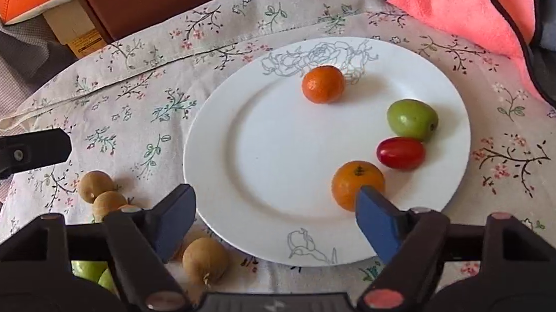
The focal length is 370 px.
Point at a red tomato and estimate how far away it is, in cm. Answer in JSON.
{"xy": [399, 153], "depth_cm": 21.9}
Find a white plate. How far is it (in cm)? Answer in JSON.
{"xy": [263, 153], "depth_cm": 27.0}
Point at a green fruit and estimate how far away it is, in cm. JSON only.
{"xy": [410, 119], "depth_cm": 22.6}
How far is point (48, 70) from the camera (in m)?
0.57
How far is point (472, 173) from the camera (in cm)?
21.4
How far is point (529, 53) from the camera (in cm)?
23.0
